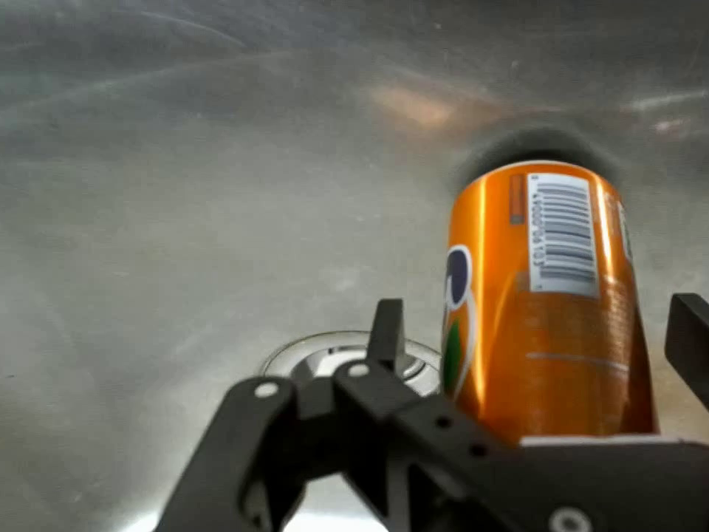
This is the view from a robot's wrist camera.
If this photo were rotated 360 degrees, which side would the barcode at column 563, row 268 be on, right or left? Answer: right
Counting pixel columns from the left edge, does the barcode come after the middle column? Answer: yes
